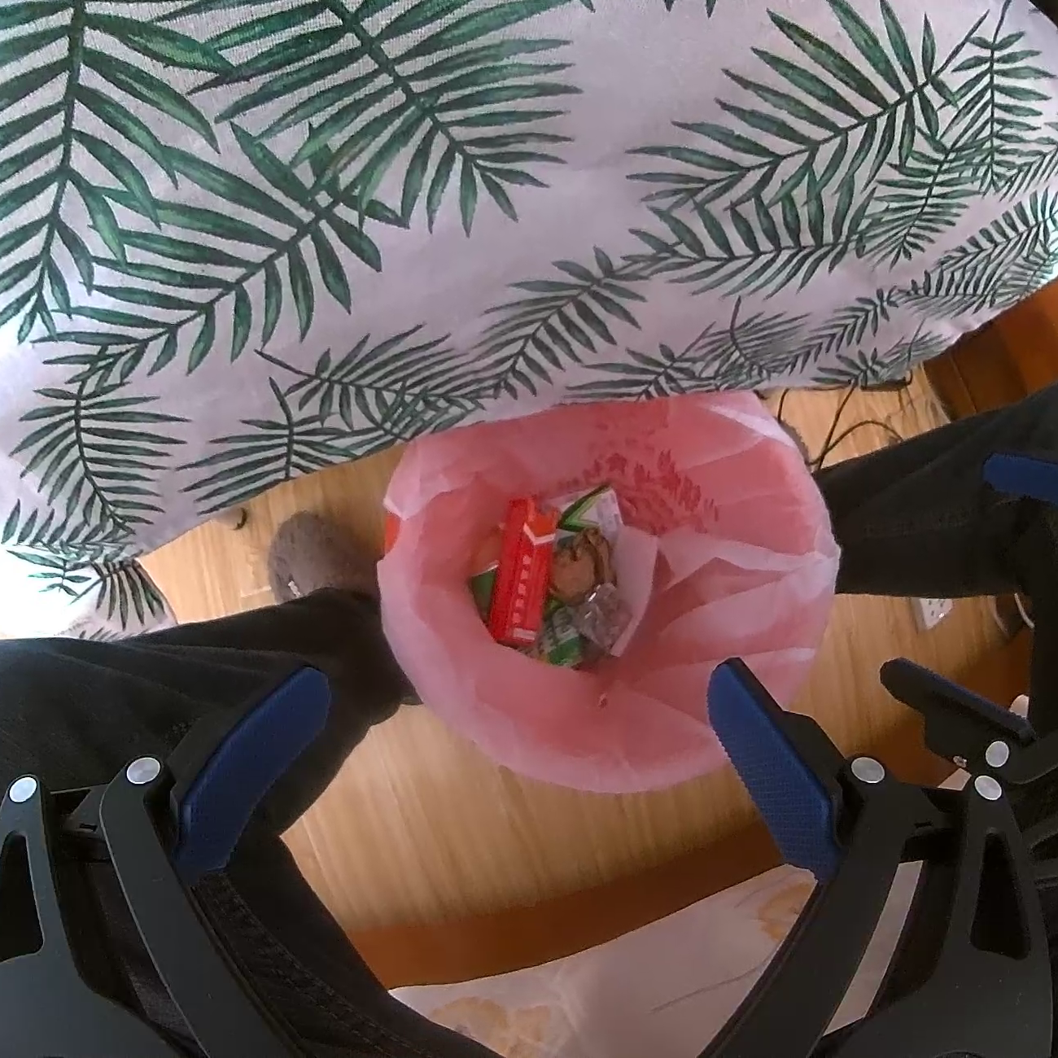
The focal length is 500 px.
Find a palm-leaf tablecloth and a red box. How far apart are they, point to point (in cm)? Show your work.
Palm-leaf tablecloth: pixel (429, 203), depth: about 12.1 cm
Red box: pixel (522, 570), depth: about 49.9 cm
Offset in the image plane: about 13.8 cm
Depth offset = 49.9 - 12.1 = 37.8 cm
Distance = sqrt(offset in the image plane^2 + depth offset^2) = sqrt(13.8^2 + 37.8^2) = 40.2 cm
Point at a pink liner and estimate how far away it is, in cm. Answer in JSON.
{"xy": [738, 570], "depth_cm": 38.3}
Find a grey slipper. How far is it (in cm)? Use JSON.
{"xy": [315, 553], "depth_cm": 57.0}
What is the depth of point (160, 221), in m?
0.088
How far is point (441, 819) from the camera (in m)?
0.567
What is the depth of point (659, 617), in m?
0.492
